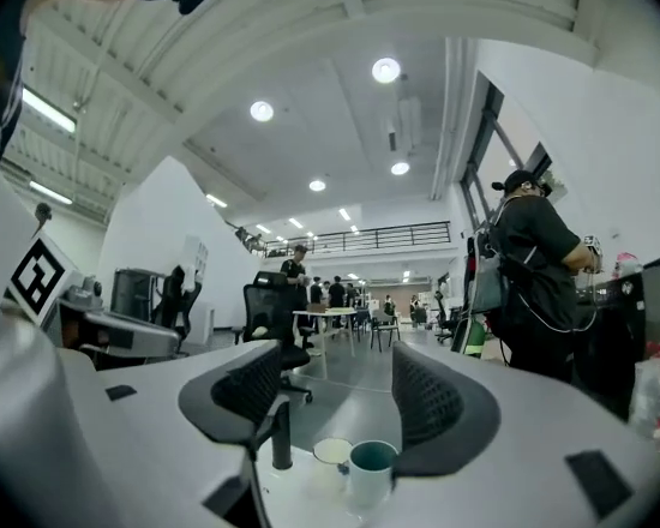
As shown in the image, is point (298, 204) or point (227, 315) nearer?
point (227, 315)

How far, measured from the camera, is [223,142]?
15.683 ft

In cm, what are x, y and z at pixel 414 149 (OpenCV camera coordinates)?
(263.1, -355.9, 472.7)

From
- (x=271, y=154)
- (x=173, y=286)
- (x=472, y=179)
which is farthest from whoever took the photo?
(x=271, y=154)

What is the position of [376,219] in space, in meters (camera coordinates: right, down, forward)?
(1.799, -1.745, 6.796)

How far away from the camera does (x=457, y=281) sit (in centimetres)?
479.4

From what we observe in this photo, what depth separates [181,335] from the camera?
1658 millimetres

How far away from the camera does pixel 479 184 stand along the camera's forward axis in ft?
11.821

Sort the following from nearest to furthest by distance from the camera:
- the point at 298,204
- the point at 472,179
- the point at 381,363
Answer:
the point at 381,363 < the point at 472,179 < the point at 298,204

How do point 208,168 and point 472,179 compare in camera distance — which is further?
point 208,168

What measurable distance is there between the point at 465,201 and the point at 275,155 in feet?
20.929

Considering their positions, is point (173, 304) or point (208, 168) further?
point (208, 168)

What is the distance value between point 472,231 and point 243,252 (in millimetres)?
6769

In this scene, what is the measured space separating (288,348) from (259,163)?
6562 millimetres

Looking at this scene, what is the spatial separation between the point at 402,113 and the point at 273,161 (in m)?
4.491

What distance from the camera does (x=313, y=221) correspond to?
809.9 centimetres

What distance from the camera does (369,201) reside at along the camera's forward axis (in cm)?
687.8

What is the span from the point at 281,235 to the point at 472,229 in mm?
8044

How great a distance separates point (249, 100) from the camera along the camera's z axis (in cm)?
357.8

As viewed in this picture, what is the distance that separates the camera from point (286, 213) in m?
8.058

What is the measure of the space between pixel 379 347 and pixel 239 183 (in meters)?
7.701

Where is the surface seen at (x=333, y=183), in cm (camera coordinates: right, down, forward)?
(11.3, -327.5, 693.0)

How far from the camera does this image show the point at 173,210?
9.019 ft
